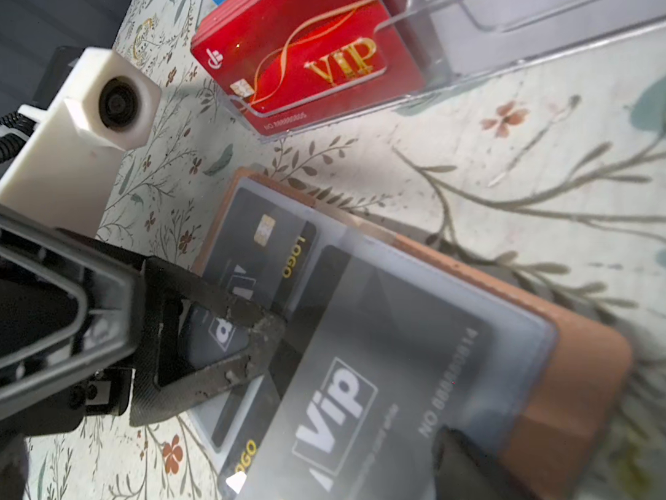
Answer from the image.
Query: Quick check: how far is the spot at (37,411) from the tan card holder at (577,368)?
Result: 151 millimeters.
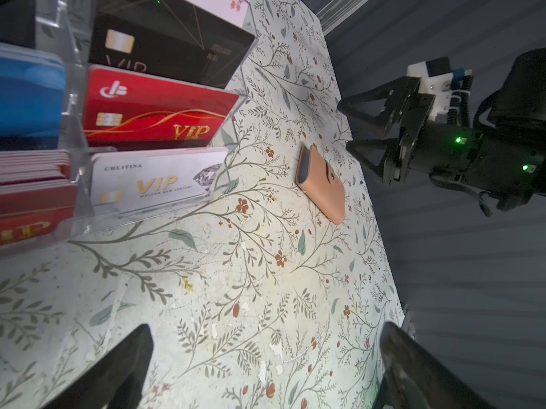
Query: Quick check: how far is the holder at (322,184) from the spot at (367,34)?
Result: 461 millimeters.
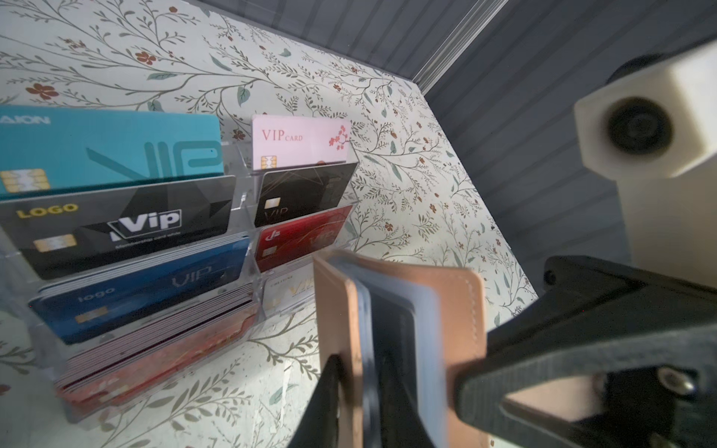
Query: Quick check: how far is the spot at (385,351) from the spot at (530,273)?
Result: 638 millimeters.
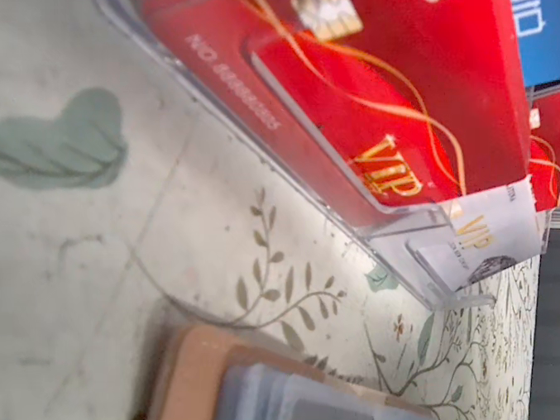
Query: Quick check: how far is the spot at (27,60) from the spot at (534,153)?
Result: 163 millimeters.
